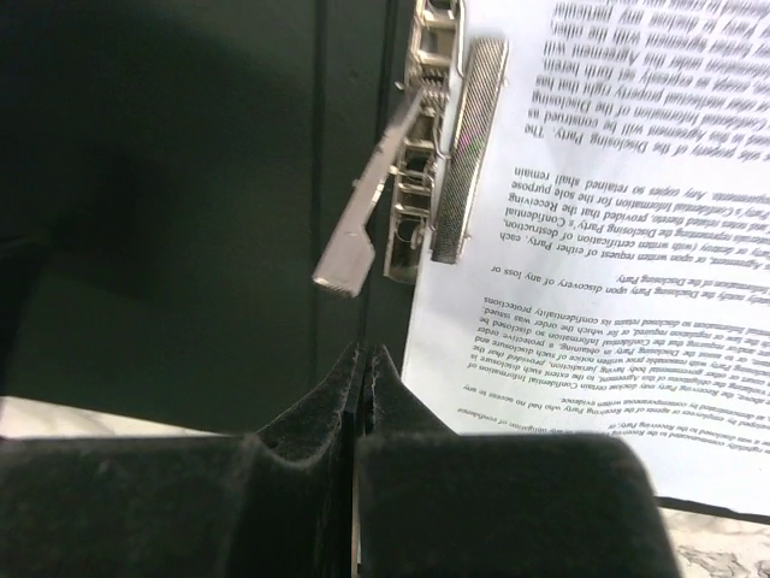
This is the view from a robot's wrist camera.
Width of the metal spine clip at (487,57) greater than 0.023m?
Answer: no
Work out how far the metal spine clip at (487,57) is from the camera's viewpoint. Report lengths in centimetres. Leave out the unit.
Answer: 12.7
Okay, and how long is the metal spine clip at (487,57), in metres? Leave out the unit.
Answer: 0.070
